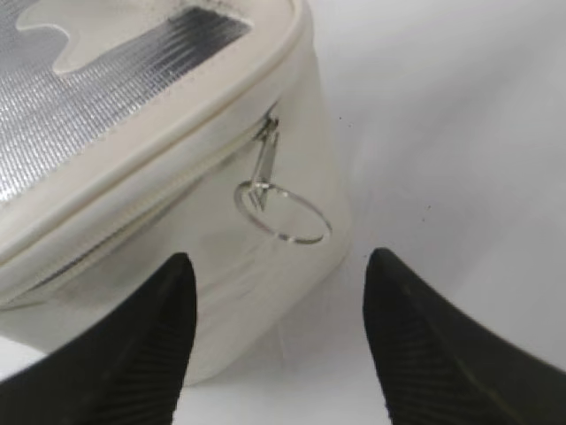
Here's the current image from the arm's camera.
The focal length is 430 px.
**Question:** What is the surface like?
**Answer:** It is a plain, smooth, whitish surface.

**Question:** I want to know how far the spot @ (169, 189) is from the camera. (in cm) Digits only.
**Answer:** 11.5

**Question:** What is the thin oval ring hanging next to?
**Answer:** the side of the pale bag

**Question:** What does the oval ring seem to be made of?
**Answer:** It seems to be made of metal.

